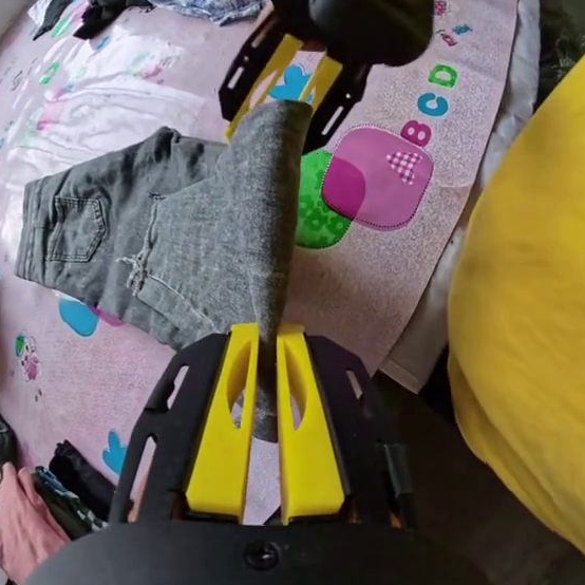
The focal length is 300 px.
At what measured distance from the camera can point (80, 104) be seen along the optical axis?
1.645 ft

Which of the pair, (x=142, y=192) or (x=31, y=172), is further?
(x=31, y=172)

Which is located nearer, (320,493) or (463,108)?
(320,493)

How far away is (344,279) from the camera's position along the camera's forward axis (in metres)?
0.364

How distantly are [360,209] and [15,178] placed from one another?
0.857 metres

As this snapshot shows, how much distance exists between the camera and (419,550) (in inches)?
1.68

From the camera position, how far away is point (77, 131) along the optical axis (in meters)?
0.493

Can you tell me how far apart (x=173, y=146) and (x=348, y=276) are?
0.319m

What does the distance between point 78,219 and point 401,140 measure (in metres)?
0.529

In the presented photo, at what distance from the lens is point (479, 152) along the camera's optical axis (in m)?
0.341

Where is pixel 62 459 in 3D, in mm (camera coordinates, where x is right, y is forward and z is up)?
(-461, 417, -330)

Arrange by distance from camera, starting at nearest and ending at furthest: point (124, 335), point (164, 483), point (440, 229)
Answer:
point (164, 483) < point (440, 229) < point (124, 335)

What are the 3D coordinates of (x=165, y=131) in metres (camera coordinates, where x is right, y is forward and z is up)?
(-0.190, 0.404, 0.259)

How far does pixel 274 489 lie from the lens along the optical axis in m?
0.364

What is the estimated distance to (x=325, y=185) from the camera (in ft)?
1.242

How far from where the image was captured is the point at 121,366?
0.435 meters

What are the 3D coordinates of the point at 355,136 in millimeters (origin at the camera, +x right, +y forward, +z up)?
(88, 373, 210)

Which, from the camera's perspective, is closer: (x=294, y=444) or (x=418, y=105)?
(x=294, y=444)

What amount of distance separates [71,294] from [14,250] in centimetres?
31.9

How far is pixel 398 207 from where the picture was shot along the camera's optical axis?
35.8 cm

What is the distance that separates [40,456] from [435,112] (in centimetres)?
105.5

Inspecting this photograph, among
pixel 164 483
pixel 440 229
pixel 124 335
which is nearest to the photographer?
pixel 164 483

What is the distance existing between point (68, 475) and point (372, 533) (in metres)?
0.642
